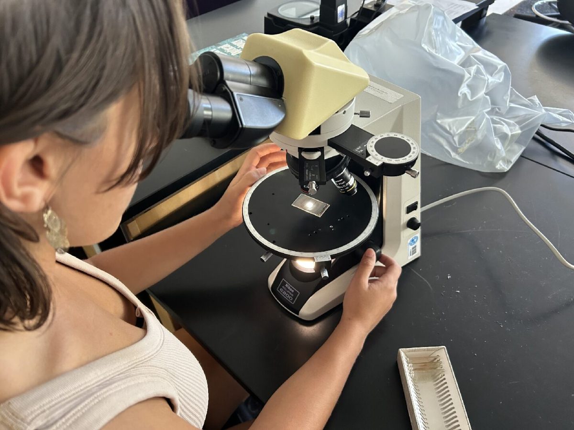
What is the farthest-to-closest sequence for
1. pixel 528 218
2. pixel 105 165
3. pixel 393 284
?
pixel 528 218 > pixel 393 284 > pixel 105 165

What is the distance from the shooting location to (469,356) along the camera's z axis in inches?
28.1

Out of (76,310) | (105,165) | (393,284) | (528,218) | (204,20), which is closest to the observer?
(105,165)

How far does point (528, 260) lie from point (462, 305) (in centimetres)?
18

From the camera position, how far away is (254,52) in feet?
1.85

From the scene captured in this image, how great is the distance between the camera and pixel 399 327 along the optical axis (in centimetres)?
76

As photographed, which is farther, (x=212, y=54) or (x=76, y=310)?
(x=76, y=310)

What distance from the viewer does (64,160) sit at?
0.39 m

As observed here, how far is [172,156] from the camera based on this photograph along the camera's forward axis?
3.32 feet

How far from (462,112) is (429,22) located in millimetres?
232

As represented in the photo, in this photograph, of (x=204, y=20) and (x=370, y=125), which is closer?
(x=370, y=125)

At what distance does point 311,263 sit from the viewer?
76 cm

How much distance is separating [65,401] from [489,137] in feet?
3.33

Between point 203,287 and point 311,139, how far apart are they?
1.37ft

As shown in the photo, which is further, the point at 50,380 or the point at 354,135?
the point at 354,135

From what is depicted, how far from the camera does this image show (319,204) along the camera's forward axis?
0.76m

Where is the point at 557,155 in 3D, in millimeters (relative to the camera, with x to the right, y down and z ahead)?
(671, -148, 1063)

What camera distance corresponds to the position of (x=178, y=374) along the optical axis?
0.62m

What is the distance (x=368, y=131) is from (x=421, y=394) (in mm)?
429

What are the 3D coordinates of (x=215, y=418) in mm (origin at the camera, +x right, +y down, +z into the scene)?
(-151, 429, 903)

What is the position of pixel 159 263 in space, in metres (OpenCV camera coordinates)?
(-0.25, 0.09, 0.84)

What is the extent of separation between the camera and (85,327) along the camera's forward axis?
0.58 meters

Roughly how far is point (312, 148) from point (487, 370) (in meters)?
0.46
